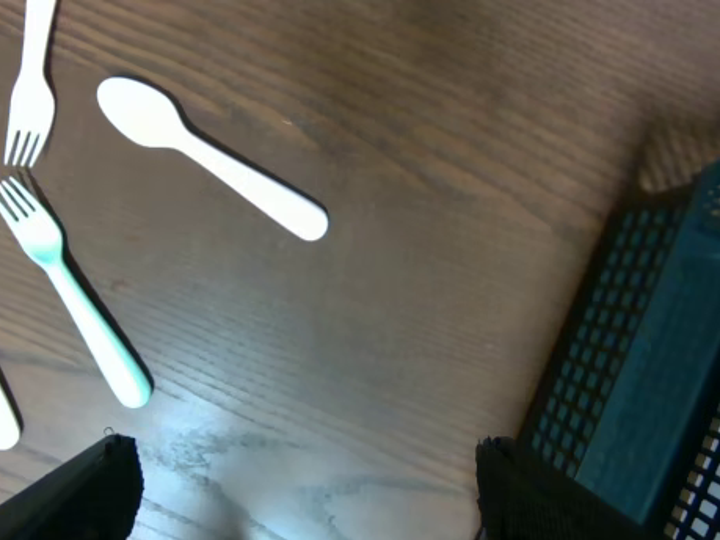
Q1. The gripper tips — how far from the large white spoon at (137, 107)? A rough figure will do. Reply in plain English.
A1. Roughly 11 in.

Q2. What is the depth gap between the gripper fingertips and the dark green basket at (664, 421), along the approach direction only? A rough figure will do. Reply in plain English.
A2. 7 in in the pointing direction.

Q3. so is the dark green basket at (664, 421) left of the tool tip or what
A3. nope

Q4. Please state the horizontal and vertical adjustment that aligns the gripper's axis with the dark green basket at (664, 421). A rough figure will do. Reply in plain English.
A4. The gripper should go 9 in to the right and 6 in down.

